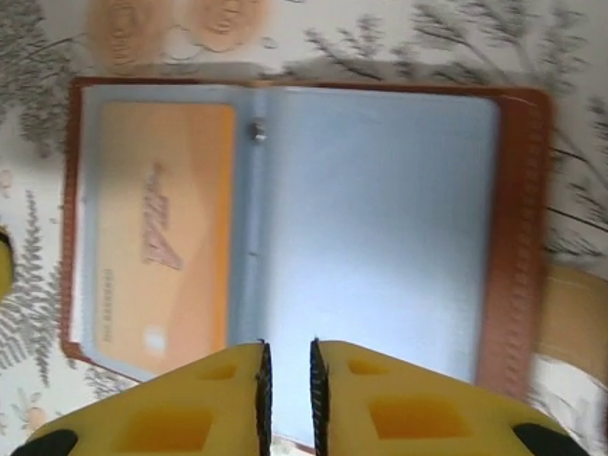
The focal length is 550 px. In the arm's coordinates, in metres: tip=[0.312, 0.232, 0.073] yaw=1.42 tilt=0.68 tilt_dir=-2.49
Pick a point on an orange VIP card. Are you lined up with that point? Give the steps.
Orange VIP card: pixel (164, 186)
Where the gripper would land, going straight down: (388, 301)
Error right in the image ~ -0.070 m
Error up in the image ~ 0.029 m
Image right, in the arm's axes = (cos(yaw), sin(yaw)) = (cos(1.42), sin(1.42)) = (0.150, 0.989)
Image up, in the arm's axes = (-sin(yaw), cos(yaw)) = (-0.989, 0.150)
Move = error right * image right + error up * image up = -0.070 * (0.150, 0.989) + 0.029 * (-0.989, 0.150) = (-0.039, -0.065) m
Target = tip + move = (0.312, 0.232) + (-0.039, -0.065) = (0.273, 0.167) m
Length of the move = sqrt((-0.039)**2 + (-0.065)**2) = 0.076 m
Lined up (within 0.02 m)? 0.076 >= 0.02, so no
